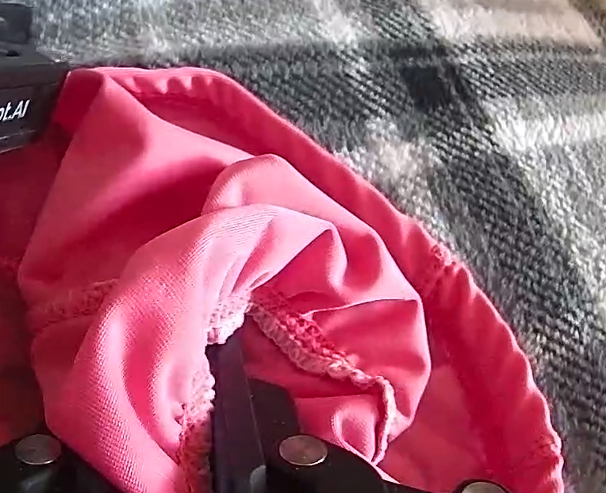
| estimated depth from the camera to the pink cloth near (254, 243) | 0.085 m |
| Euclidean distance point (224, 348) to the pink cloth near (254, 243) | 0.016 m |
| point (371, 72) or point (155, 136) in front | Point (155, 136) |
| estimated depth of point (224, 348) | 0.085 m |
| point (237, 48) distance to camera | 0.164 m |
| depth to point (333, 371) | 0.091 m |
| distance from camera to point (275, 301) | 0.092 m |
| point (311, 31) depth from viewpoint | 0.177 m |
